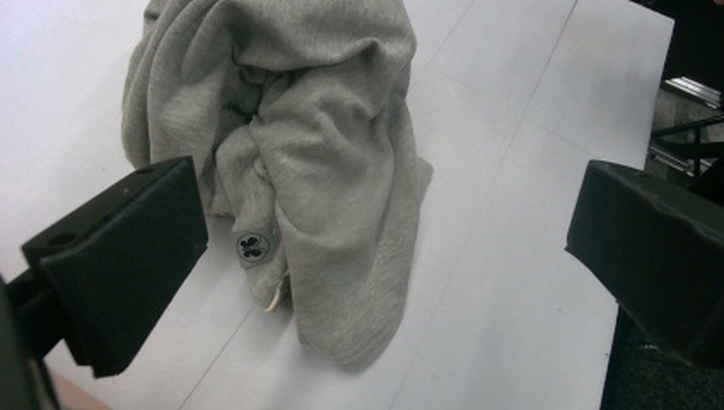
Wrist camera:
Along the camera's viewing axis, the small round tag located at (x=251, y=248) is 0.19 m out.
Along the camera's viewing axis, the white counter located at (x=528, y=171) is 0.29 m out.
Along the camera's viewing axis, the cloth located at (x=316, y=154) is 0.17 m out.
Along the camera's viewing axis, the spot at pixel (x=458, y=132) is 0.29 m out.
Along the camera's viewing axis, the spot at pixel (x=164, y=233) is 0.07 m out.
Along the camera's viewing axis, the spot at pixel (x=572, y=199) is 0.28 m out.
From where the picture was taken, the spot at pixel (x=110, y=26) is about 0.29 m away.
